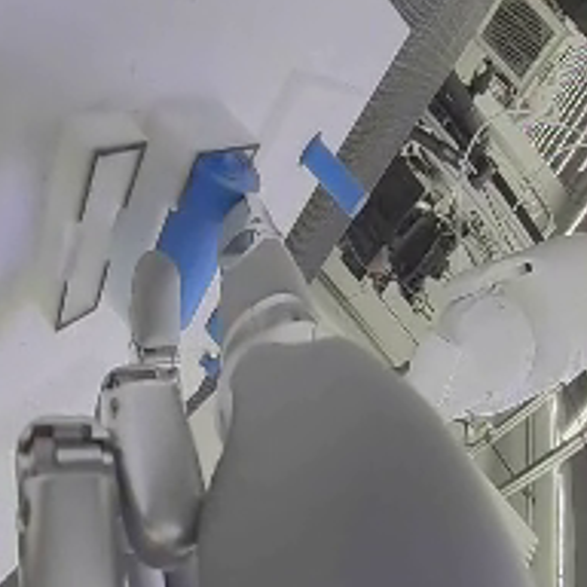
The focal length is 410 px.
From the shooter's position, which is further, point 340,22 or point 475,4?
point 475,4

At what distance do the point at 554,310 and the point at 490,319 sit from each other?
0.253ft

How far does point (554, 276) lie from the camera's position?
1.194 feet

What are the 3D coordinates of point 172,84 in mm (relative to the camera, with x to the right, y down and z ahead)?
(-36, -54, 121)

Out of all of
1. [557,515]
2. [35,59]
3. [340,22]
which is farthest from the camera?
[557,515]

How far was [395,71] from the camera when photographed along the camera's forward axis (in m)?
0.337

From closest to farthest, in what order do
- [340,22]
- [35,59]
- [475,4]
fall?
[35,59], [340,22], [475,4]

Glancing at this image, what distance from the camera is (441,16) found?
1.168ft

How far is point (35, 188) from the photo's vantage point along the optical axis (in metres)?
0.095

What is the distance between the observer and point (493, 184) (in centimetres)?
76.7

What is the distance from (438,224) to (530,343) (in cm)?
156.2

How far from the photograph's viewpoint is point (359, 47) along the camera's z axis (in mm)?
234

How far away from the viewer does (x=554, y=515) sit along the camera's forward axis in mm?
2418

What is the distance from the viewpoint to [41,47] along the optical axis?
0.075 m

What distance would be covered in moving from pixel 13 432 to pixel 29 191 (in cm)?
10.6

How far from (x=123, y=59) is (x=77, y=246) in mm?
44

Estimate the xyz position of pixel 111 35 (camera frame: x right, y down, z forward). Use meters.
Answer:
(-0.043, -0.053, 0.090)

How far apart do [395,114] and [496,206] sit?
0.458 metres

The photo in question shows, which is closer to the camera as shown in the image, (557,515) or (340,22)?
(340,22)

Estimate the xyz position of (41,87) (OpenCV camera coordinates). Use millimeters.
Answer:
(-56, -41, 81)

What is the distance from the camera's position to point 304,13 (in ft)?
0.532

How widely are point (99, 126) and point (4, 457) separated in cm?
13.6
